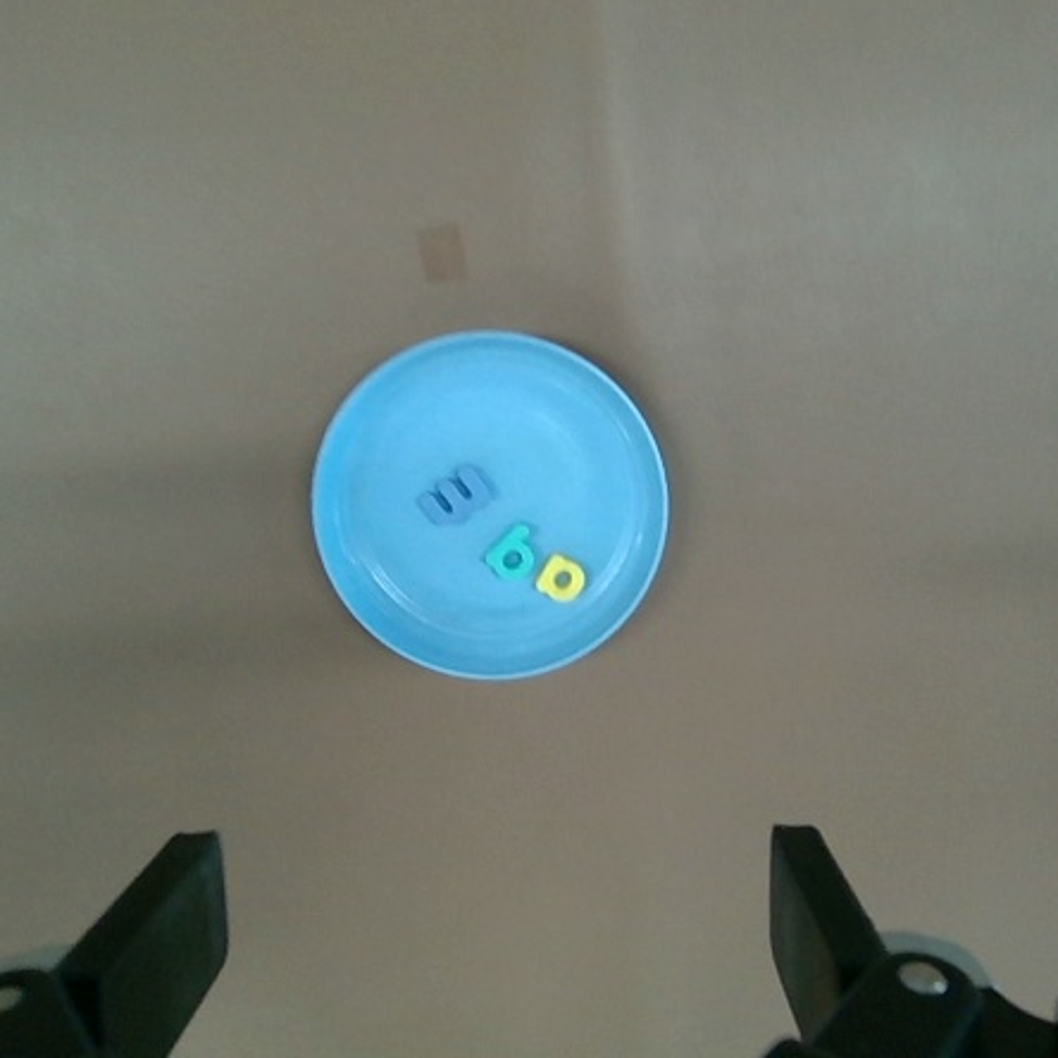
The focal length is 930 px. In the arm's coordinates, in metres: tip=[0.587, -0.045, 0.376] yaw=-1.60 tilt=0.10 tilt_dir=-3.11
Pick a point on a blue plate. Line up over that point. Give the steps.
Blue plate: pixel (492, 492)
Going straight down, the gripper lands at: (537, 481)
Gap right in the picture ≈ -0.027 m
Gap up in the picture ≈ -0.006 m
Picture right, in the arm's axes = (cos(yaw), sin(yaw)) = (cos(-1.60), sin(-1.60)) = (-0.029, -1.000)
Picture up, in the arm's axes = (-sin(yaw), cos(yaw)) = (1.000, -0.029)
Move = gap right × picture right + gap up × picture up = -0.027 × (-0.029, -1.000) + (-0.006) × (1.000, -0.029) = (-0.005, 0.027) m
New position = tip + move = (0.587, -0.045) + (-0.005, 0.027) = (0.582, -0.018) m
Distance to move = √((-0.005)² + 0.027²) = 0.027 m
Lined up before the move (within 0.02 m)? 0.027 ≥ 0.02, so no
